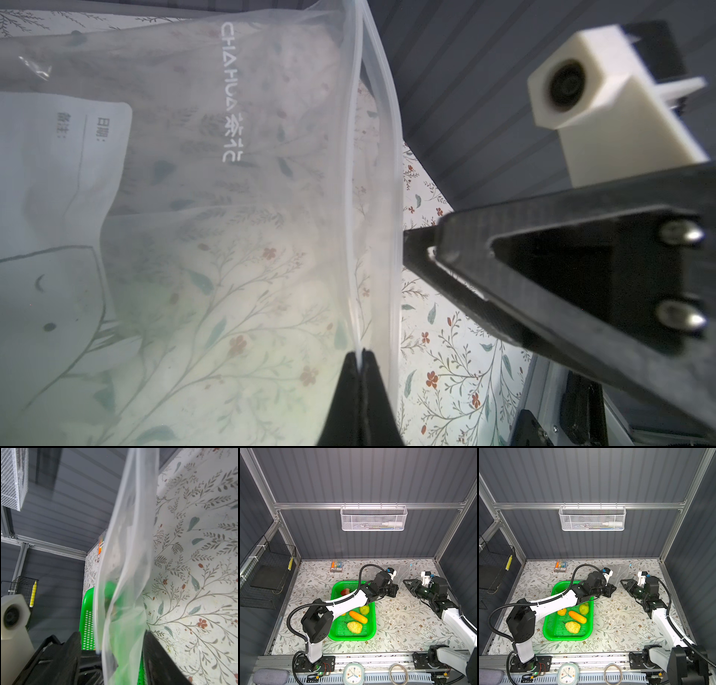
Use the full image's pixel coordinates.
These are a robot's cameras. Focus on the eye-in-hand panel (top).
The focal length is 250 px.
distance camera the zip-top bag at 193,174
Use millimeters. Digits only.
274
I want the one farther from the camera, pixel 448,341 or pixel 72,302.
pixel 448,341
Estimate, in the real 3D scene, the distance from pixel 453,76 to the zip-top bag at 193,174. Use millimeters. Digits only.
443
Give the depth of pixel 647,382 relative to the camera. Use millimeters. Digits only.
62
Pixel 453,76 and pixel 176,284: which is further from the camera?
pixel 453,76
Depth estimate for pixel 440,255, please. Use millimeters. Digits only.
77
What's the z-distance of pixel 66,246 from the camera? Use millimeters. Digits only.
203
